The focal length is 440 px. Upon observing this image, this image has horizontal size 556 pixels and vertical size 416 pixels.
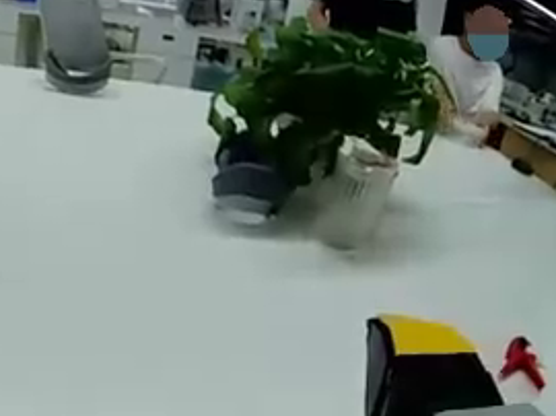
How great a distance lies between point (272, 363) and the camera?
0.389 meters

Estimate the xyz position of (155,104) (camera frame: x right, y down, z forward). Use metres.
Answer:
(-0.286, -0.245, 0.975)

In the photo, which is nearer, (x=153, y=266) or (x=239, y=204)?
(x=153, y=266)

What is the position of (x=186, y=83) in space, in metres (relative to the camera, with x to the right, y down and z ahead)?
(-0.568, -0.789, 2.634)

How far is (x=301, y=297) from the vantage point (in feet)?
1.611

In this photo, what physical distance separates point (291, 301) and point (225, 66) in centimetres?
249.8

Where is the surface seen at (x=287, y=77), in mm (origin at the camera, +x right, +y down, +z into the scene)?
(18, -181, 598)

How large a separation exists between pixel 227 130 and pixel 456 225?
48.3 cm

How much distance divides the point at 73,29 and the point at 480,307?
1.608 meters

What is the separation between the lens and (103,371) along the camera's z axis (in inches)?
12.42

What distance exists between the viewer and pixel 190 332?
390 mm

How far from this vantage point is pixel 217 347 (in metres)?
0.386

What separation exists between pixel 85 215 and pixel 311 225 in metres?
0.325

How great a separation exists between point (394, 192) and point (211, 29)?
2328 millimetres

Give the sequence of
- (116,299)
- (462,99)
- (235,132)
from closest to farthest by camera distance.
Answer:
(116,299) → (235,132) → (462,99)

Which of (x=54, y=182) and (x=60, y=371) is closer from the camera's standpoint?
(x=60, y=371)

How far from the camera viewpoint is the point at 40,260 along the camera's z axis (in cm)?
39.6

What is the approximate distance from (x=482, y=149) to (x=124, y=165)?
137.2 centimetres

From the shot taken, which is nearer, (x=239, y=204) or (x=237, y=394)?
(x=237, y=394)

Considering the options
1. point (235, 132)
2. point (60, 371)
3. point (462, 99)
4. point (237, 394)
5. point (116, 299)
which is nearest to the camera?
point (60, 371)

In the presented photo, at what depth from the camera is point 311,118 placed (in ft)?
2.019

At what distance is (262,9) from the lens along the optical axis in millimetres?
3221

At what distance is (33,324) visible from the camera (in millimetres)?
325
